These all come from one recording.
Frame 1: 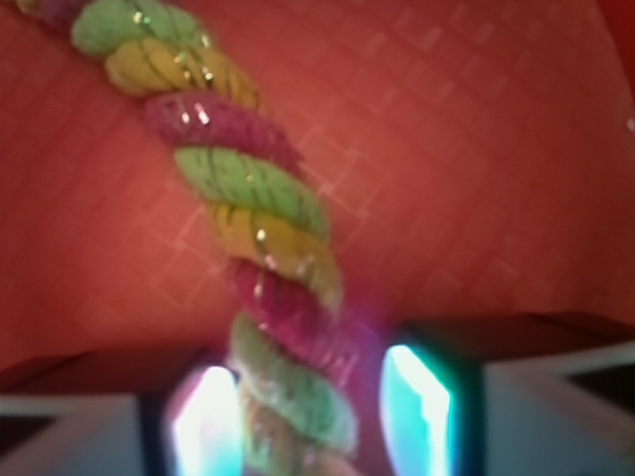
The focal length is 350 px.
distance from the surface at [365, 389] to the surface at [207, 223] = 4.4 centimeters.
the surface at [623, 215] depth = 7.0 centimeters.
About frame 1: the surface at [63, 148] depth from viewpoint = 6.4 centimeters.
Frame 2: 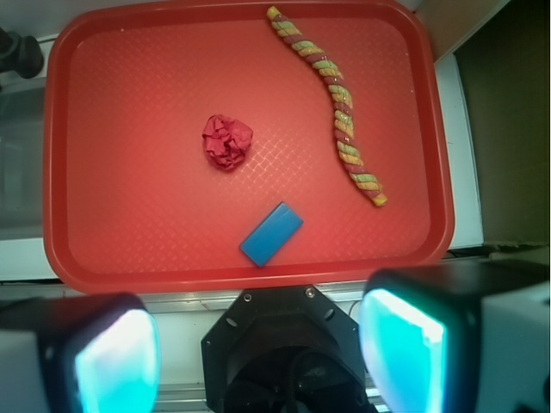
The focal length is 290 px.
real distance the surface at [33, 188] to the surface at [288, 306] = 29.9 centimeters.
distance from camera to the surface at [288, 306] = 26.8 centimeters.
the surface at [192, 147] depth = 29.2 centimeters.
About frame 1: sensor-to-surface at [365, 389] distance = 6.6 centimeters.
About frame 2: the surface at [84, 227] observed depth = 28.5 centimeters.
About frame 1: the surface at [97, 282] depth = 6.4 centimeters.
